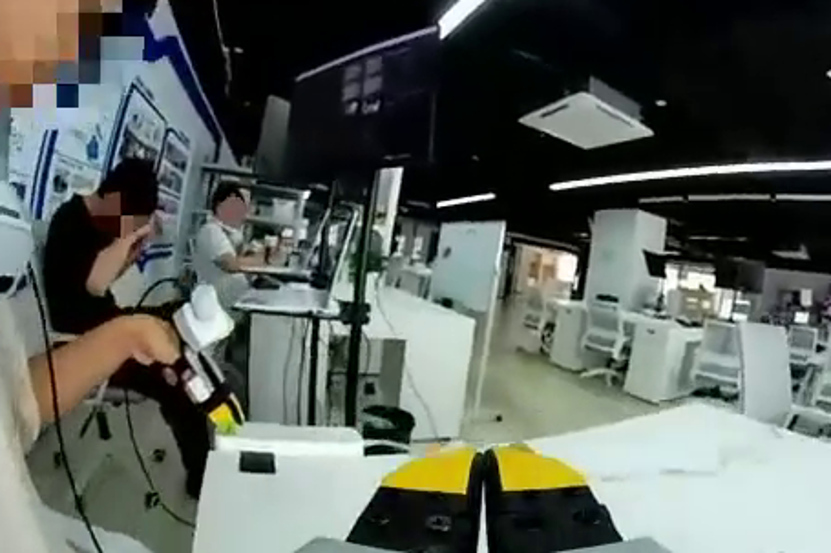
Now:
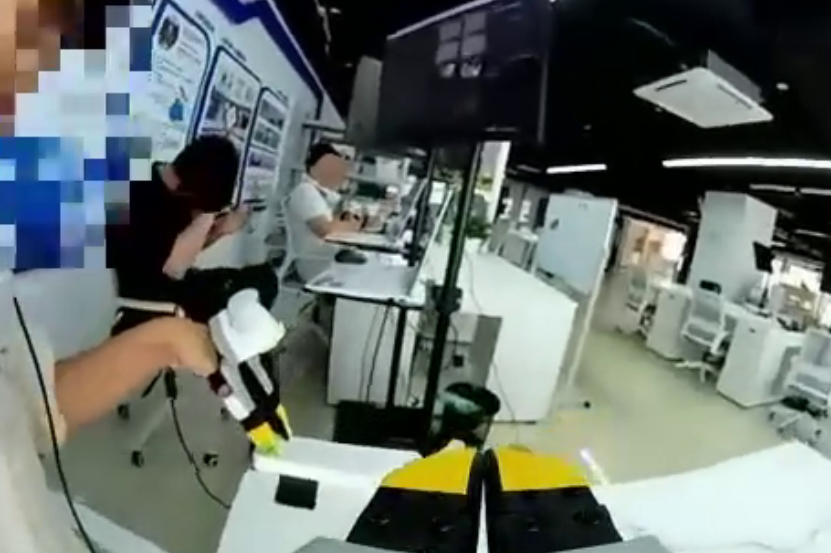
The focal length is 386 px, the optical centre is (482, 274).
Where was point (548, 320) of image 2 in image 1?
[450, 338]
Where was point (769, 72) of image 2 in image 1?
[650, 90]
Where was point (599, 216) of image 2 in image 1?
[489, 237]
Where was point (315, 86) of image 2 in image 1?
[214, 129]
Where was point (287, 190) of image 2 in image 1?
[191, 233]
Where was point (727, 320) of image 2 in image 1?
[626, 326]
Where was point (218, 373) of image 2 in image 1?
[182, 358]
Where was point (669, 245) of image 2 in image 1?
[563, 267]
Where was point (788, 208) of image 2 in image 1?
[677, 218]
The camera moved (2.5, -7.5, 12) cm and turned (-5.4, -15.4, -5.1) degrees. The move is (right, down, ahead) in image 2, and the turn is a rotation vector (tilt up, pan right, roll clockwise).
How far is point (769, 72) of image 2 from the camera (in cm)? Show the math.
In image 1: (650, 90)
Lens distortion: too large to triangulate
Depth by eye ~ 205.8 cm
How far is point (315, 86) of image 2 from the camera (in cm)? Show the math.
In image 1: (214, 129)
Lens distortion: too large to triangulate
Depth by eye ~ 441.5 cm
